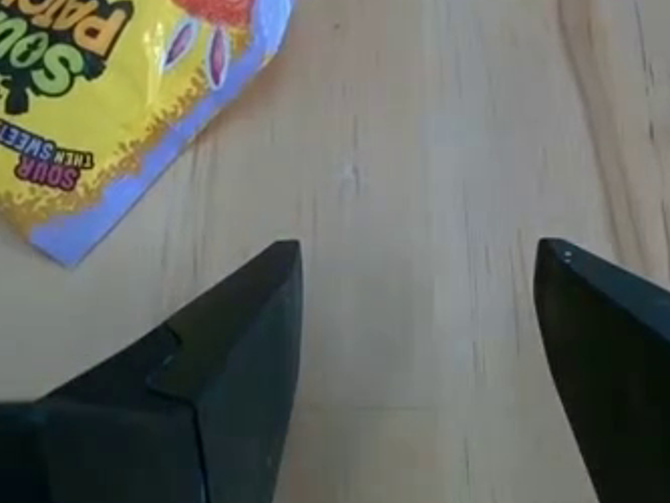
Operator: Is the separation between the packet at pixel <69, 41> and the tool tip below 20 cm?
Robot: Yes.
